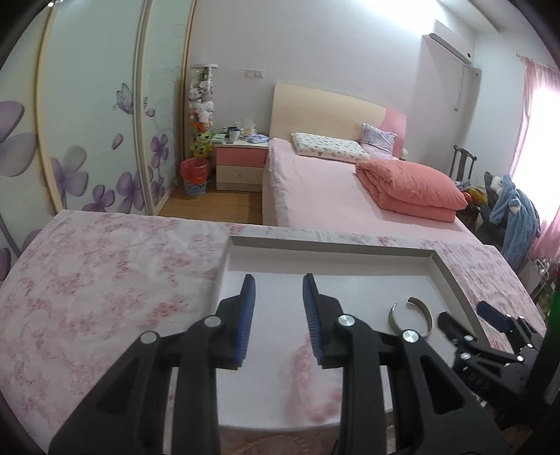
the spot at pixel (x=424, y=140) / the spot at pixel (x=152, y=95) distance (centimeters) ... 286.9
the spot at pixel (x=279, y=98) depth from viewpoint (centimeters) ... 175.2
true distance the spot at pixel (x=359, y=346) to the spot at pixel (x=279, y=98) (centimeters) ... 210.3
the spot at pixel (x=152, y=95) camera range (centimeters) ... 110.2
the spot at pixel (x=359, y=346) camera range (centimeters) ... 6.2
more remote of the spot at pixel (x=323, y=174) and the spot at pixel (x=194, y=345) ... spot at pixel (x=323, y=174)
